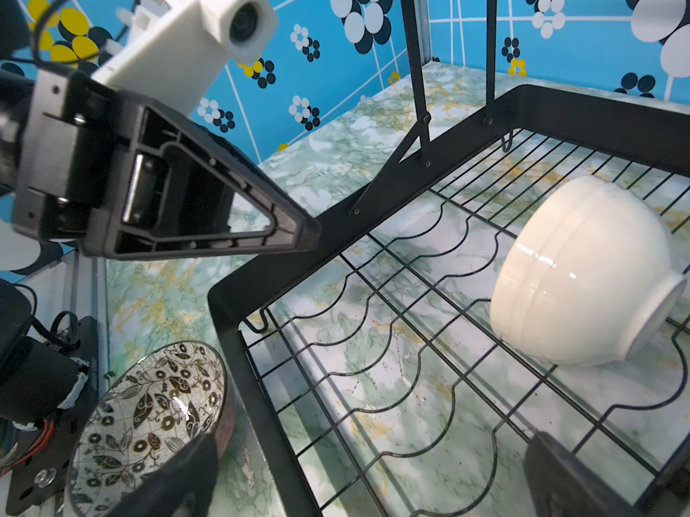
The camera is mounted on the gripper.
Q: Suppose a robot must pull the cream-white ceramic bowl located at 590,282, not push it, so it ends up further off-centre in the image. Which side of the cream-white ceramic bowl located at 590,282 should the gripper hold, left or right?
A: left
B: right
A: B: right
Q: Does the cream-white ceramic bowl located at 590,282 fall inside the right half of the frame?
A: yes
B: no
A: A: yes
Q: From the viewpoint of someone looking back toward the camera, is the patterned bowl located at 171,399 on their right or left?
A: right
B: left
A: A: right
